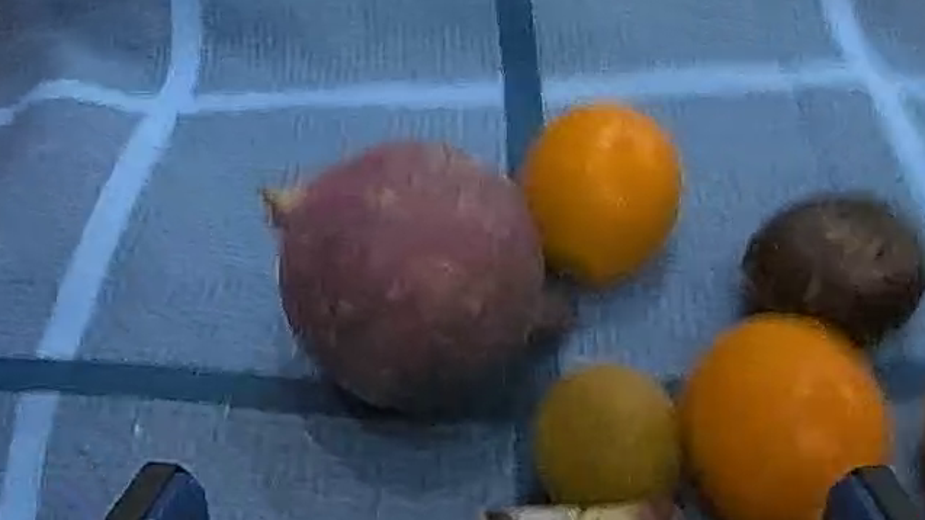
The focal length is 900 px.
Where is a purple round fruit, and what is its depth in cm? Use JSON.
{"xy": [416, 285], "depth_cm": 14.2}
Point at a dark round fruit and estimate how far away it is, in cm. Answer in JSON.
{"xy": [835, 259], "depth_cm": 16.9}
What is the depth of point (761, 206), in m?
0.213
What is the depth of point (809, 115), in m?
0.234
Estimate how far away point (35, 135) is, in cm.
23.3
